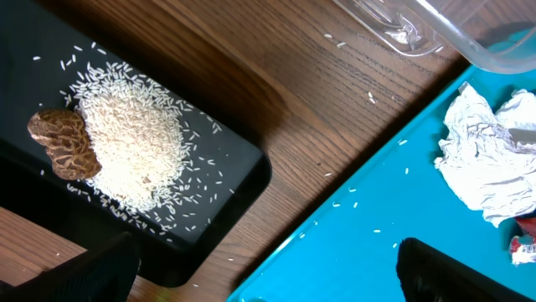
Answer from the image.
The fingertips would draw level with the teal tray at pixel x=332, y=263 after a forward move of 13.9 cm.
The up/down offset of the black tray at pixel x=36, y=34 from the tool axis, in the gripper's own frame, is 6.1 cm up.
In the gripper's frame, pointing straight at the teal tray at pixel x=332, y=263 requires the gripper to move down.
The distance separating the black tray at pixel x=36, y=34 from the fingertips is 25.2 cm.
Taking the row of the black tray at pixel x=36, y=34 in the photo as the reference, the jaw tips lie below it.
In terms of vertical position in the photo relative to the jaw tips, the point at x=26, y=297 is further down.
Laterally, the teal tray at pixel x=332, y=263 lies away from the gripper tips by 6.9 cm to the right.
